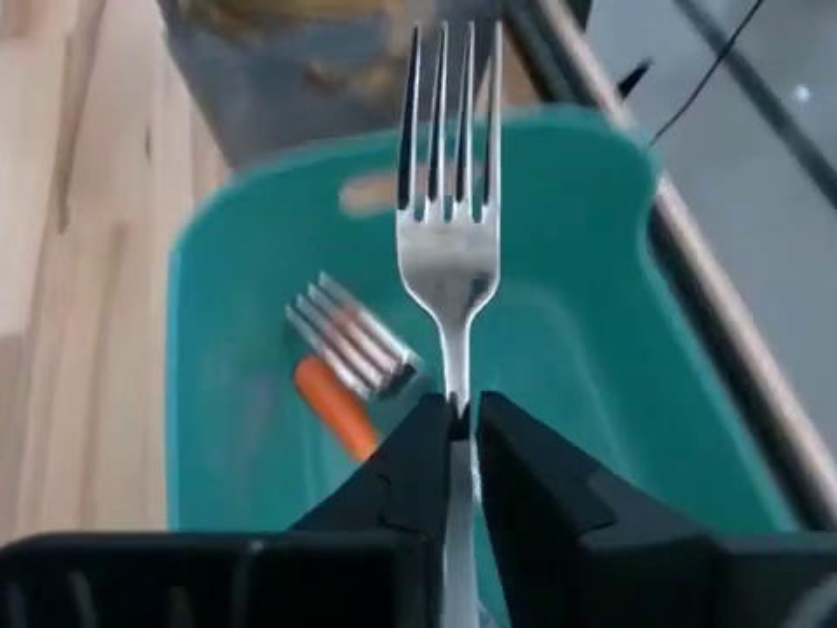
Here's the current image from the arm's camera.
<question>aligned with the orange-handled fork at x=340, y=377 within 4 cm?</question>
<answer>no</answer>
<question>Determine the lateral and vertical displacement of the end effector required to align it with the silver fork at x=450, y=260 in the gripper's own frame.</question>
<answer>0.3 cm to the left, 2.6 cm up.</answer>
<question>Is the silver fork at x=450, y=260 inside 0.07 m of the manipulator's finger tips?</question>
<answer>yes</answer>
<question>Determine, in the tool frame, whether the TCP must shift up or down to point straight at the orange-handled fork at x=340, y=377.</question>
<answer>Down.</answer>
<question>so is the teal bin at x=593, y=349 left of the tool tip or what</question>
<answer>no</answer>
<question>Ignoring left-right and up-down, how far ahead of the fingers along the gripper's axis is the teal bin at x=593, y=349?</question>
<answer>10.1 cm.</answer>
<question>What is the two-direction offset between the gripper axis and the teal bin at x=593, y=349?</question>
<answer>5.8 cm to the right, 3.1 cm down.</answer>
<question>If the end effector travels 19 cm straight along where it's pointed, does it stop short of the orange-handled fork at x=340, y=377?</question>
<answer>no</answer>
